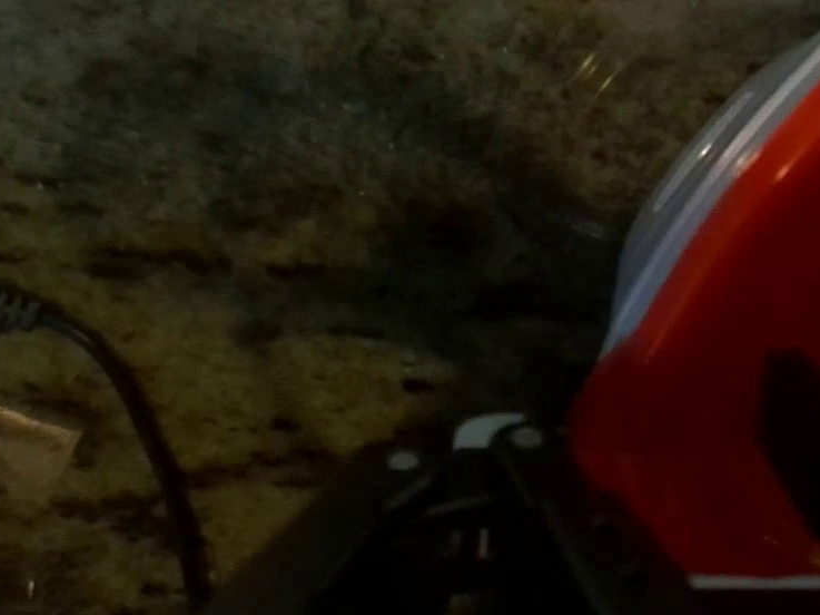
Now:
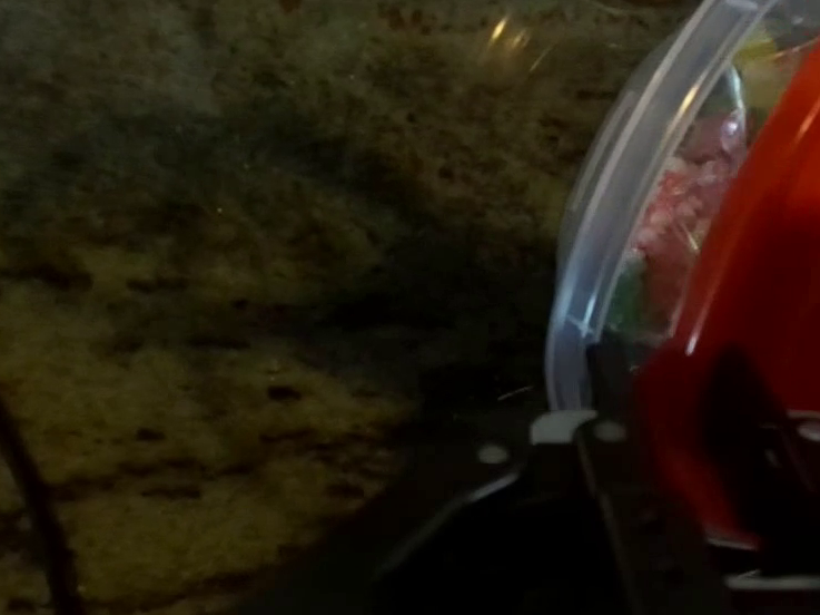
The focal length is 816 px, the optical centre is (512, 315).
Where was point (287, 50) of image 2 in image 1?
[438, 21]
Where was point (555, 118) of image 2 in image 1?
[720, 95]
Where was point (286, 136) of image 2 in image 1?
[433, 114]
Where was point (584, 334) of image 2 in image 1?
moved
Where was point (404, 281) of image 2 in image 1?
[548, 270]
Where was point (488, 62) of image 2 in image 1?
[651, 33]
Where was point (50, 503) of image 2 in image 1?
[185, 489]
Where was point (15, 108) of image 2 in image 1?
[160, 84]
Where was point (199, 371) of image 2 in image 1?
[334, 360]
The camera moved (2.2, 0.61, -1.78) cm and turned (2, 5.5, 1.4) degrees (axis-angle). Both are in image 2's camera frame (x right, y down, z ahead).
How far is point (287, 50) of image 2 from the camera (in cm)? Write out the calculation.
Same point in image 1: (438, 21)
Lens distortion: small
With the camera's turn undone = (438, 21) rotated by (-2, -5.5, -1.4) degrees = (353, 52)
Parallax in x = 353 - 287 = 66 px
Pixels from centre = 353 - 512 = -159 px
Depth = (focal length × move right - pixels from centre × move ahead) / parallax = (816 × 2.2 - (-159) × (-1.78)) / 66 = (1795.2 - 283.02) / 66 = 1512.18 / 66 = 22.9 cm
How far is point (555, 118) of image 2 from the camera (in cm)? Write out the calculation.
Same point in image 1: (720, 95)
Lens distortion: small
With the camera's turn undone = (720, 95) rotated by (-2, -5.5, -1.4) degrees = (632, 125)
Parallax in x = 632 - 555 = 77 px
Pixels from centre = 632 - 512 = 120 px
Depth = (focal length × move right - pixels from centre × move ahead) / parallax = (816 × 2.2 - 120 × (-1.78)) / 77 = (1795.2 - (-213.6)) / 77 = 2008.8 / 77 = 26.1 cm
